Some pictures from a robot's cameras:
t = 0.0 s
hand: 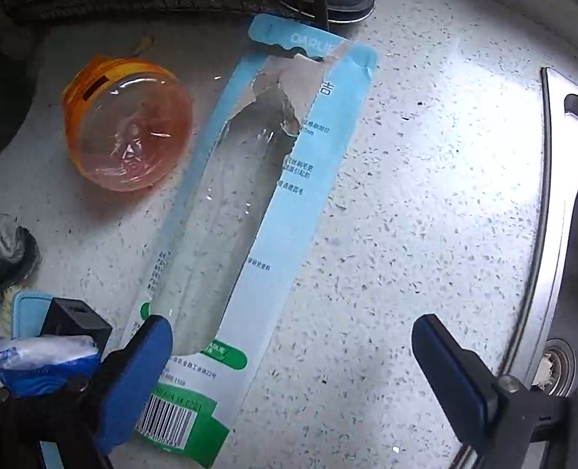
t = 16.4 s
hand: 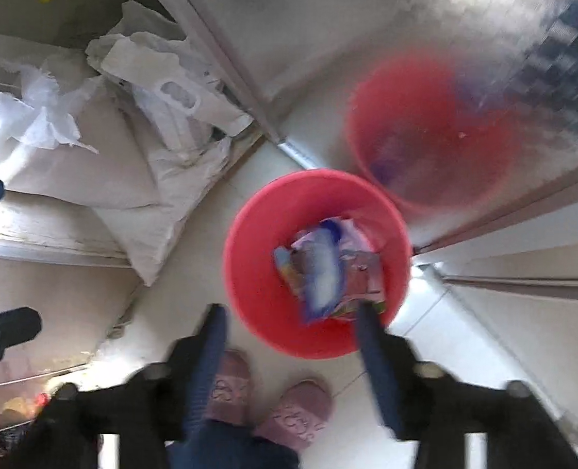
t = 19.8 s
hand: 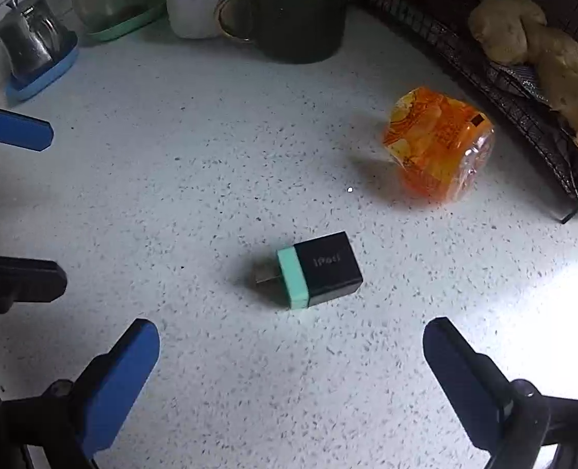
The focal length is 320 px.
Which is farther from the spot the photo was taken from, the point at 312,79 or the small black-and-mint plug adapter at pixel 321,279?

The point at 312,79

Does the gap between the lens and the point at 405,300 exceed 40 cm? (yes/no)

No

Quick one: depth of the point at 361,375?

14.5 cm

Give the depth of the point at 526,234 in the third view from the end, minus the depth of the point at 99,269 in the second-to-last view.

-33.7 cm

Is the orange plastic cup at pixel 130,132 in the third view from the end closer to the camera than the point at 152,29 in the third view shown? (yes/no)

Yes

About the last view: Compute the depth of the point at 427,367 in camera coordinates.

14.5 cm

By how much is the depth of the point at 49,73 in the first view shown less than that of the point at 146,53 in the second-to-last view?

11.0 cm

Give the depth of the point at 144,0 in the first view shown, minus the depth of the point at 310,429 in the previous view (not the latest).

-36.0 cm

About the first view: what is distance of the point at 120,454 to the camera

12.3 cm

